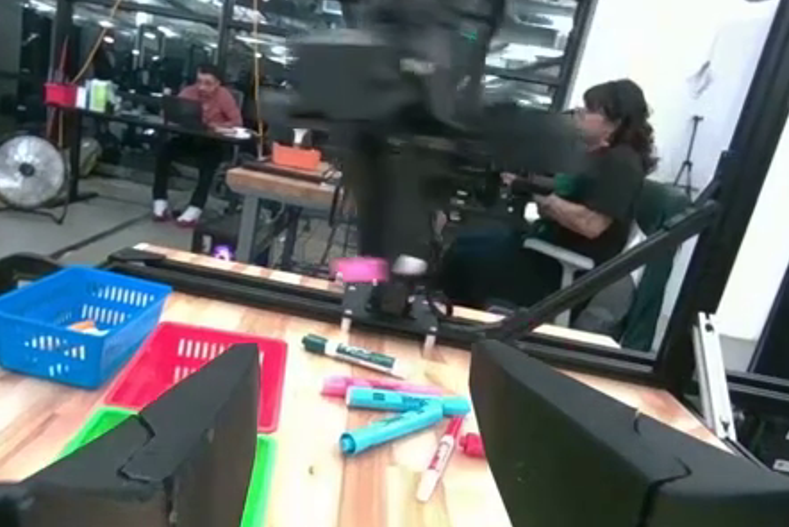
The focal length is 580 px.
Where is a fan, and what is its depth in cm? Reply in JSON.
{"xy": [25, 165], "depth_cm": 366.6}
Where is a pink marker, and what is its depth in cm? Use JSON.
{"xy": [336, 386], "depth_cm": 55.7}
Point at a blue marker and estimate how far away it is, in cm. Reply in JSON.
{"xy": [382, 431], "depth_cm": 48.0}
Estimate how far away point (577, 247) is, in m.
2.014
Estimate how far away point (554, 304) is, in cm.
71.9
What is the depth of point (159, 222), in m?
4.035
